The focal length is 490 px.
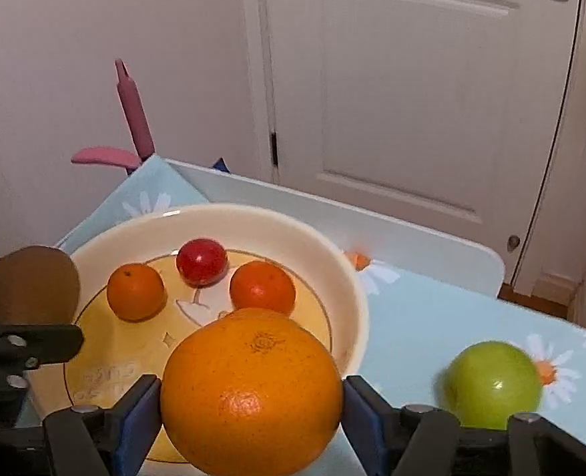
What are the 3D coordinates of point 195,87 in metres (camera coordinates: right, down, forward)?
(-0.230, -0.367, 1.151)

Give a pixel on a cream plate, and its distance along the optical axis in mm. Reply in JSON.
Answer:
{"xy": [348, 284], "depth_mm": 290}

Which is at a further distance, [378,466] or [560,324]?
[560,324]

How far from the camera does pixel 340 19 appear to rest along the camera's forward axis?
1132 millimetres

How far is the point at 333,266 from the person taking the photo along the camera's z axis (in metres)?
0.304

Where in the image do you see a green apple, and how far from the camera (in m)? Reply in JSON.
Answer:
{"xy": [492, 384], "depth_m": 0.218}

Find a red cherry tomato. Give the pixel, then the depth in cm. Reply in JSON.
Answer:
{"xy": [201, 261], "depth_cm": 31.4}

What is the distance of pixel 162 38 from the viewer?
39.08 inches

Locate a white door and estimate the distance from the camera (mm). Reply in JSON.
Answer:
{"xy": [408, 24], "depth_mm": 1064}

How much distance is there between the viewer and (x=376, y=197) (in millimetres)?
1416

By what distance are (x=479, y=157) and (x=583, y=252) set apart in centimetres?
39.2

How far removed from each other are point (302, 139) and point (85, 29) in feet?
2.413

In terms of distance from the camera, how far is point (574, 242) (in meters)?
1.177

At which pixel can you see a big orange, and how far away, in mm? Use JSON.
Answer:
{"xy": [251, 394], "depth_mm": 116}

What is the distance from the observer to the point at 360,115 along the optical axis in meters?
1.275

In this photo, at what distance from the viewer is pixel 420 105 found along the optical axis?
3.860ft

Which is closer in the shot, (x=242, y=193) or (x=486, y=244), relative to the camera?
(x=242, y=193)

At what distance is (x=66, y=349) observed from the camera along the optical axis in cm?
18.6

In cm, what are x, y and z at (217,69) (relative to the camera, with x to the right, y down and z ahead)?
(-18.6, -43.0, 121.0)

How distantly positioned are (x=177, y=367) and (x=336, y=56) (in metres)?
1.190

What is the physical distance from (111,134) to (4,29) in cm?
34.2
